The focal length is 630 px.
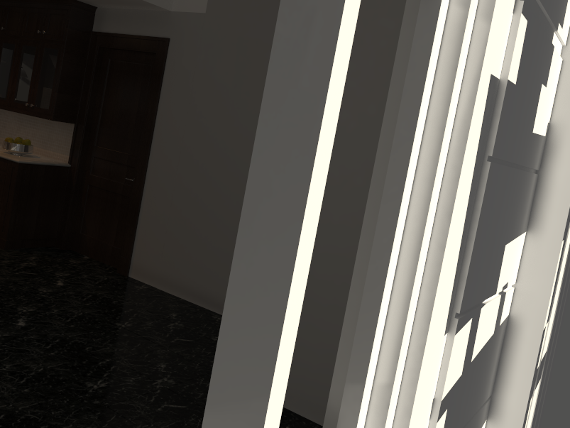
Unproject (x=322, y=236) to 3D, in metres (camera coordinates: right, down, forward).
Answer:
(0.22, 0.13, 3.75)

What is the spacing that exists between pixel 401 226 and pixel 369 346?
1.22 ft

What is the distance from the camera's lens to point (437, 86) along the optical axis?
1.86m

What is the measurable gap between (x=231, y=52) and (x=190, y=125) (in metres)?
0.77

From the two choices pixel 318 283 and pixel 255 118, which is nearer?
pixel 318 283

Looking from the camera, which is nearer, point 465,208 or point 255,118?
point 465,208

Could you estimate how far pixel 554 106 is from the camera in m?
2.87

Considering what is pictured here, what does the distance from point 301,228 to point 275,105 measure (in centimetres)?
26

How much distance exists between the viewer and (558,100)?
2.86 metres

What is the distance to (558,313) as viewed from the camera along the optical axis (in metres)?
3.50

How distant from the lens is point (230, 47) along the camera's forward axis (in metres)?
5.44

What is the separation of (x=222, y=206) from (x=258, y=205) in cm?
419

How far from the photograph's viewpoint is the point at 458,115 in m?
1.90

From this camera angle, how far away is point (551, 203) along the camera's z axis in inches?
114

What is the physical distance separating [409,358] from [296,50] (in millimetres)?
1127

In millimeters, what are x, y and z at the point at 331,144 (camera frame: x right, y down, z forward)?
(96, -143, 1287)

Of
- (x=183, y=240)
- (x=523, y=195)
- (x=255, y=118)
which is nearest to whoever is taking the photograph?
(x=523, y=195)

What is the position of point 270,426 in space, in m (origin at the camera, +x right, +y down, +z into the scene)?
(-0.03, 0.44, 1.33)

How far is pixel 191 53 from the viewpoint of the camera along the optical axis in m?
5.69

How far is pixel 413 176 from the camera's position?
74.6 inches

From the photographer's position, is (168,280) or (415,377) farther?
(168,280)

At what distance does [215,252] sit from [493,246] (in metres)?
3.44

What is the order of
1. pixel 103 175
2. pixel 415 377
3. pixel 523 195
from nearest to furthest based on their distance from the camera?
pixel 415 377 → pixel 523 195 → pixel 103 175
